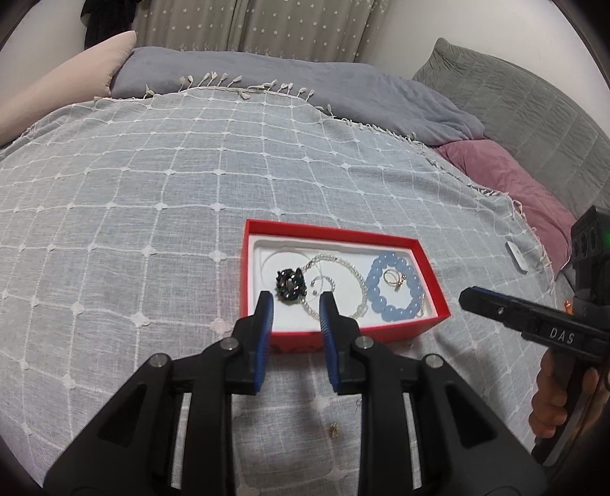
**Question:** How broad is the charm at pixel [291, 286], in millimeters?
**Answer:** about 21 millimeters

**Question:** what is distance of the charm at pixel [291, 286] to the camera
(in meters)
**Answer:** about 0.165 meters

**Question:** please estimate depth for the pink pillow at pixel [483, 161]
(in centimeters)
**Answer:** about 60.2 centimeters

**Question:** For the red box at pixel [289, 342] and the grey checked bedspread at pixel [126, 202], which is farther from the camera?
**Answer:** the grey checked bedspread

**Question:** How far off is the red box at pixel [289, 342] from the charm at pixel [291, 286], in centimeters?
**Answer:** about 4.0 centimeters

